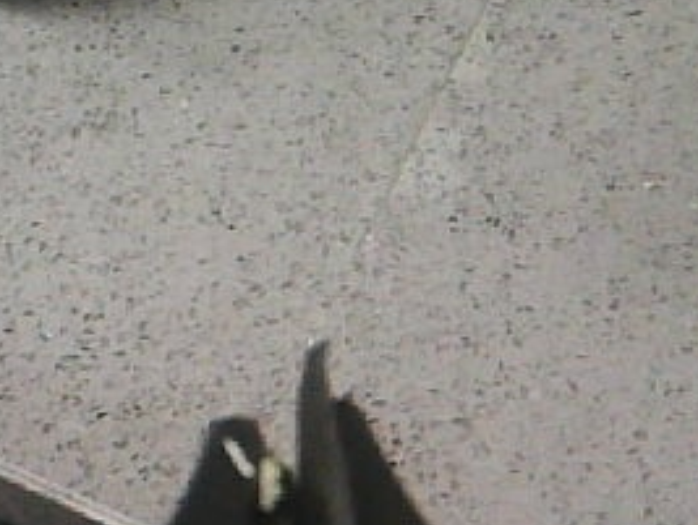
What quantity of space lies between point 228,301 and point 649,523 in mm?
114

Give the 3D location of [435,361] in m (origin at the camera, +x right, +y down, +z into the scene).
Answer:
(0.021, 0.024, 0.325)

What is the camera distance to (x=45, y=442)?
310mm

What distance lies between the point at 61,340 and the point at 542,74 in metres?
0.158

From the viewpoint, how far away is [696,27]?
388 mm

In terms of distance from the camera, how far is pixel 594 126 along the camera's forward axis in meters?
0.367

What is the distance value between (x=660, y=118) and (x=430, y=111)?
0.064 m

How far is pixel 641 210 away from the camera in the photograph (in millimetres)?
351

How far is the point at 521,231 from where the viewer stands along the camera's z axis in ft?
1.138

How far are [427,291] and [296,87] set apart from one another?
77 millimetres

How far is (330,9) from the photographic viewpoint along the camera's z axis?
38.9cm

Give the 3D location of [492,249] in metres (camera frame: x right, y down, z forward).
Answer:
(0.038, -0.004, 0.344)

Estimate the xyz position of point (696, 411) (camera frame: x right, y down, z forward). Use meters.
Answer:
(0.083, 0.035, 0.320)

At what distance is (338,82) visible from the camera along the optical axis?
37.3 centimetres

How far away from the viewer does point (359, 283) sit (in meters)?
0.336

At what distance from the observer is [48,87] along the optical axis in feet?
1.214

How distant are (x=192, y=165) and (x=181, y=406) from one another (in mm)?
74
